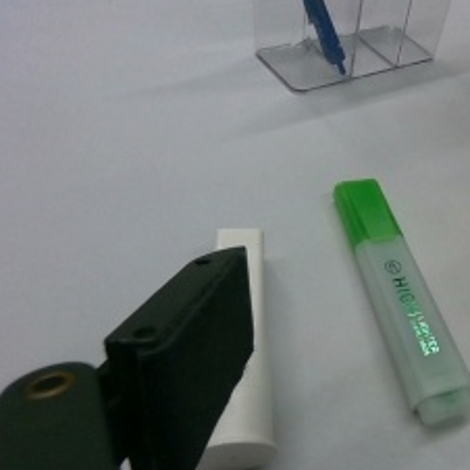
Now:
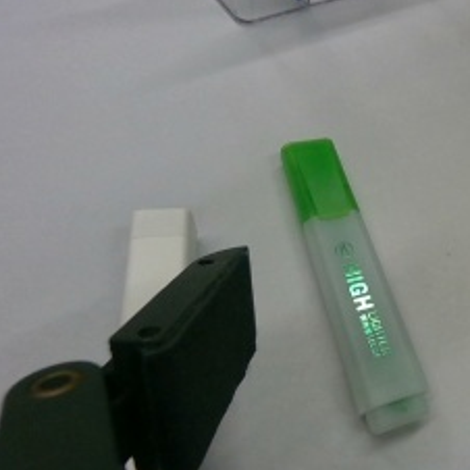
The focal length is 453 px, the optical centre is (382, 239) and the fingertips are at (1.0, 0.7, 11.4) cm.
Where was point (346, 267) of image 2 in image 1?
[396, 281]
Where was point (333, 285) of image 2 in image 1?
[384, 296]
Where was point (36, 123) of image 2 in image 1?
[130, 166]
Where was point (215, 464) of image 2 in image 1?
[283, 449]
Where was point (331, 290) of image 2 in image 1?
[383, 300]
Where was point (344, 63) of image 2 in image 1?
[382, 122]
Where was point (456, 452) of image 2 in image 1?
out of view
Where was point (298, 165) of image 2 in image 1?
[350, 199]
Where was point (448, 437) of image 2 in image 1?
out of view
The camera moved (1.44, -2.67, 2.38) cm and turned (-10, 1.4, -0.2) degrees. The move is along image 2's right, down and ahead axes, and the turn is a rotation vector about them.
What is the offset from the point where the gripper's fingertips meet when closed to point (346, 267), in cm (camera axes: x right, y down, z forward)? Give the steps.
In image 1: (396, 281)
Lens distortion: small
Without the rotation = (396, 281) rotated by (10, -1.4, 0.2) degrees = (385, 202)
Parallax in y = 202 − 267 = -65 px
Pixels from centre = 202 − 239 = -37 px
Depth = (focal length × move down − pixels from centre × move ahead) / parallax = (453 × (-2.67) − (-37) × 2.38) / (-65) = (-1209.51 − (-88.06)) / (-65) = -1121.45 / (-65) = 17.3 cm
Right of the camera = (x − centre x) × depth / focal length = (346 − 382) × 17.3 / 453 = -1.4 cm
Down from the camera = (y − centre y) × depth / focal length = (267 − 239) × 17.3 / 453 = 1.1 cm
From the fingertips = (right, down, depth) − fingertips = (-1.4, 1.1, 17.3) − (1.0, 0.7, 11.4) = (-2.4, 0.4, 5.9) cm
Between the fingers? no
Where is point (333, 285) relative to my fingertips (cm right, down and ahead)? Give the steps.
In image 1: (384, 296)
Lens distortion: small
Without the rotation = (384, 296) rotated by (10, -1.4, 0.2) degrees = (373, 217)
Parallax in y = 217 − 285 = -68 px
Pixels from centre = 217 − 239 = -22 px
Depth = (focal length × move down − pixels from centre × move ahead) / parallax = (453 × (-2.67) − (-22) × 2.38) / (-68) = (-1209.51 − (-52.36)) / (-68) = -1157.15 / (-68) = 17.0 cm
Right of the camera = (x − centre x) × depth / focal length = (333 − 382) × 17.0 / 453 = -1.8 cm
Down from the camera = (y − centre y) × depth / focal length = (285 − 239) × 17.0 / 453 = 1.7 cm
From the fingertips = (right, down, depth) − fingertips = (-1.8, 1.7, 17.0) − (1.0, 0.7, 11.4) = (-2.8, 1.0, 5.6) cm
Between the fingers? no
